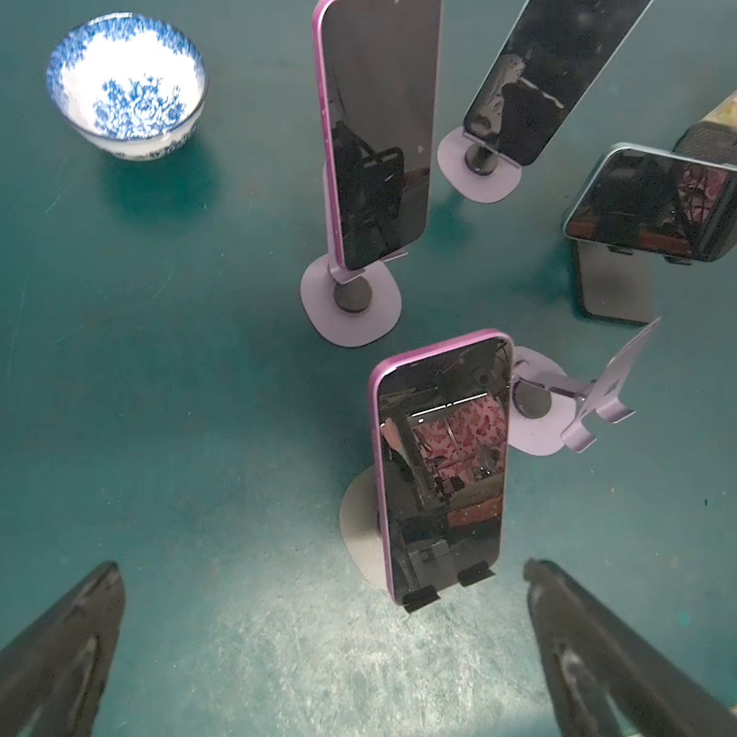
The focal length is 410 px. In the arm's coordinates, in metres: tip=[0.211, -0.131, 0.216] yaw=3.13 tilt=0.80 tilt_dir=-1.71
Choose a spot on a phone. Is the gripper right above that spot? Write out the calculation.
Phone: pixel (442, 387)
Spot straight below the gripper: (277, 531)
Error right in the image ≈ 0.065 m
Error up in the image ≈ 0.063 m
Image right, in the arm's axes = (cos(yaw), sin(yaw)) = (cos(3.13), sin(3.13)) = (-1.000, 0.012)
Image up, in the arm's axes = (-sin(yaw), cos(yaw)) = (-0.012, -1.000)
Move = error right × image right + error up × image up = 0.065 × (-1.000, 0.012) + 0.063 × (-0.012, -1.000) = (-0.066, -0.062) m
Target = tip + move = (0.211, -0.131) + (-0.066, -0.062) = (0.145, -0.193) m
Length of the move = √((-0.066)² + (-0.062)²) = 0.091 m
Lined up (within 0.02 m)? 0.091 ≥ 0.02, so no
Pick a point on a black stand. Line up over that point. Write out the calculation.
Black stand: pixel (614, 295)
Spot straight below the gripper: (277, 531)
Error right in the image ≈ 0.303 m
Error up in the image ≈ 0.186 m
Image right, in the arm's axes = (cos(yaw), sin(yaw)) = (cos(3.13), sin(3.13)) = (-1.000, 0.012)
Image up, in the arm's axes = (-sin(yaw), cos(yaw)) = (-0.012, -1.000)
Move = error right × image right + error up × image up = 0.303 × (-1.000, 0.012) + 0.186 × (-0.012, -1.000) = (-0.305, -0.182) m
Target = tip + move = (0.211, -0.131) + (-0.305, -0.182) = (-0.094, -0.313) m
Length of the move = √((-0.305)² + (-0.182)²) = 0.355 m
Lined up to begin with (within 0.02 m)? 0.355 ≥ 0.02, so no
